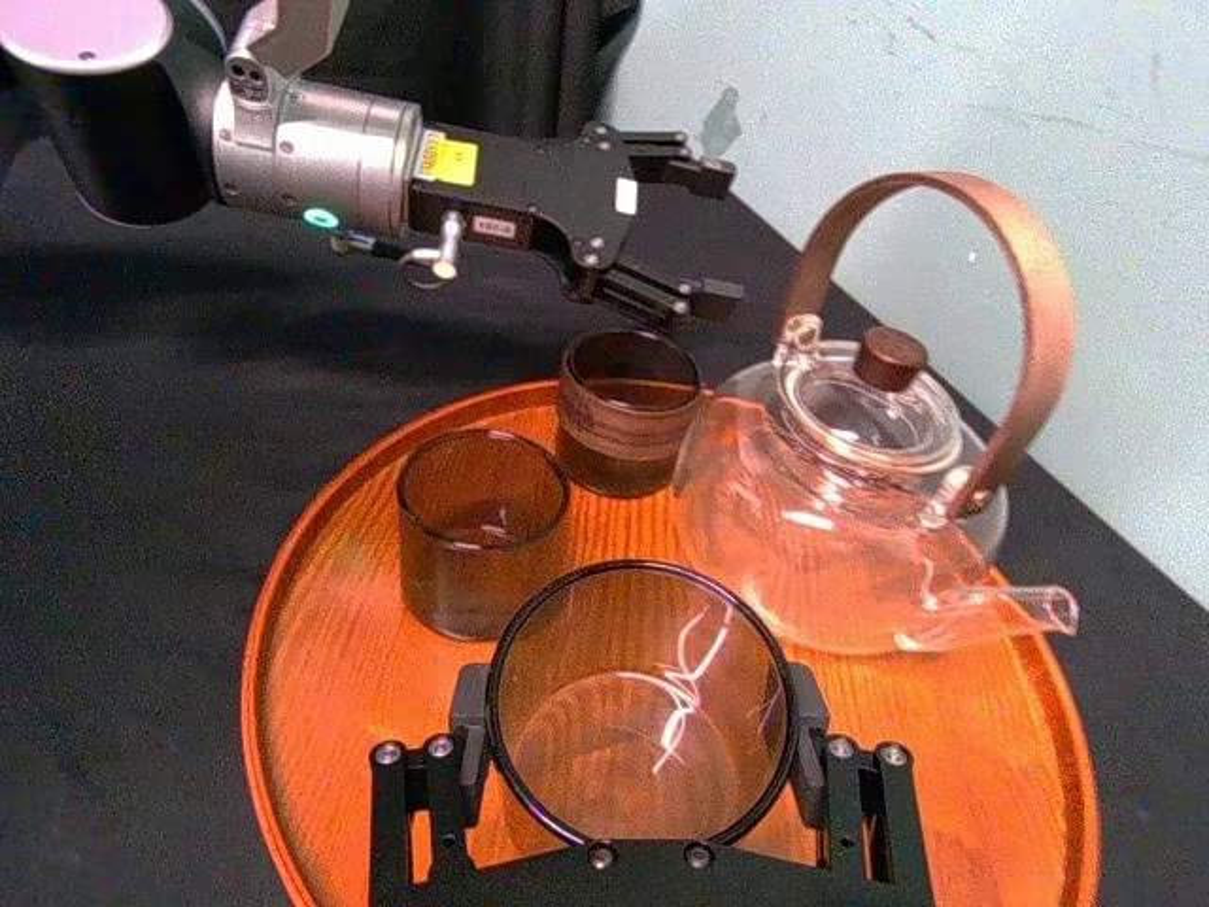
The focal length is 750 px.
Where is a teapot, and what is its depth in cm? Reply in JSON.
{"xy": [837, 492], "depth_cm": 28.6}
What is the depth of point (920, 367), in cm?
28.2
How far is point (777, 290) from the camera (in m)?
0.59
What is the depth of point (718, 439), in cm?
32.1
